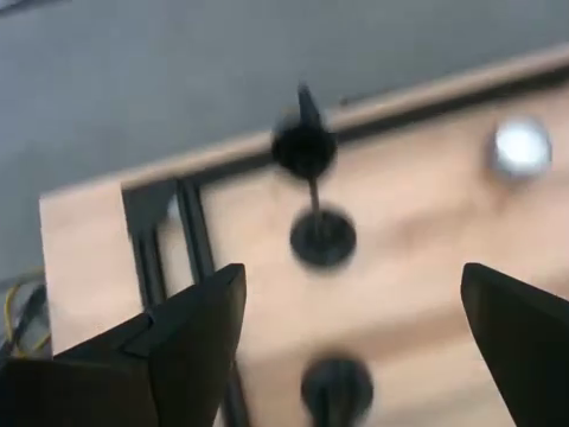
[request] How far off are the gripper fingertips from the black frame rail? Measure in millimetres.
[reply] 352
